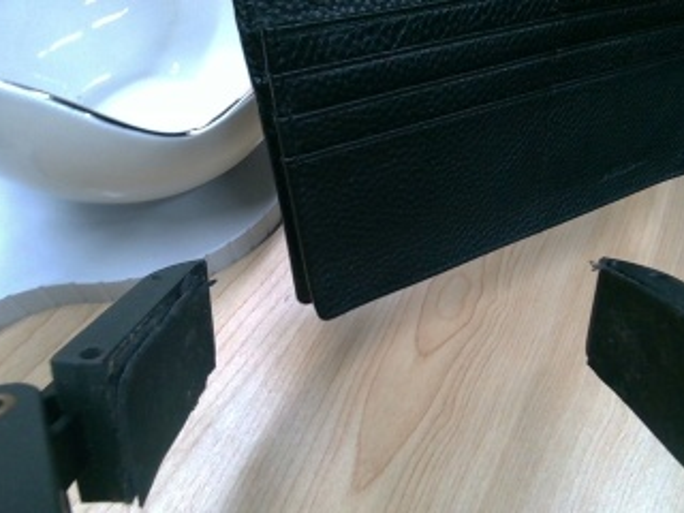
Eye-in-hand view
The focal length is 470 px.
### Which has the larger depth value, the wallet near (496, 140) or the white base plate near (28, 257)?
the white base plate

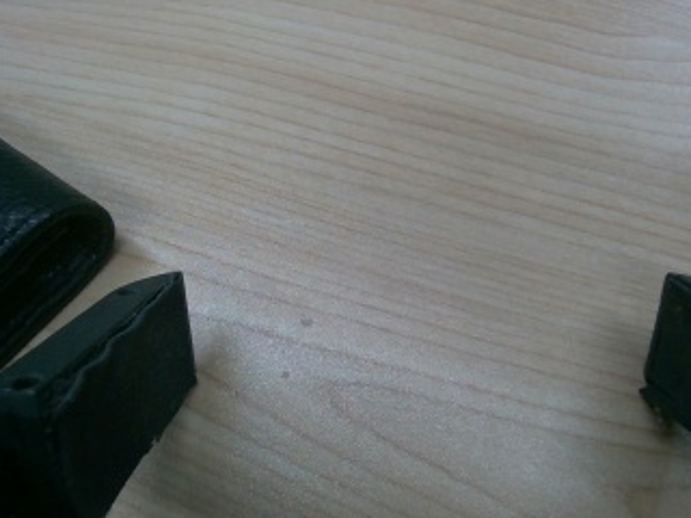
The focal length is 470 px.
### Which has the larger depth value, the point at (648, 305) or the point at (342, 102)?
the point at (342, 102)

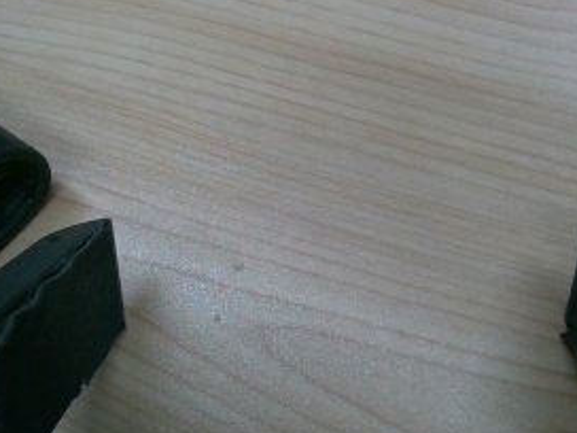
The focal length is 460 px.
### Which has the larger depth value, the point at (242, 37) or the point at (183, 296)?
the point at (242, 37)

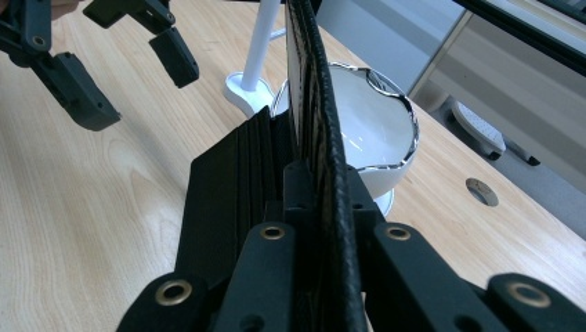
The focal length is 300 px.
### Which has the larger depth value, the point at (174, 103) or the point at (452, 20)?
the point at (452, 20)

